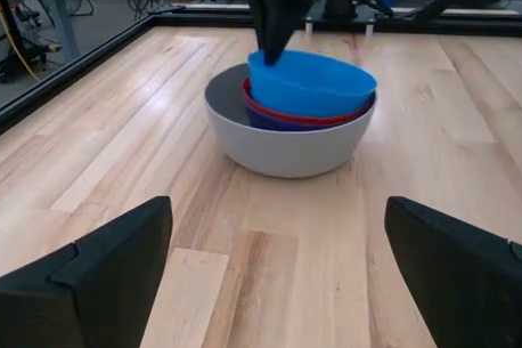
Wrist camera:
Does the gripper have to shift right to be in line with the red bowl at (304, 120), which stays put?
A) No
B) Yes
B
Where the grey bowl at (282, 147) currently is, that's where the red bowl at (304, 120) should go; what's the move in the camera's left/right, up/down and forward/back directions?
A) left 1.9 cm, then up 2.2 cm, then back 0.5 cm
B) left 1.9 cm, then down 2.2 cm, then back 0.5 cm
B
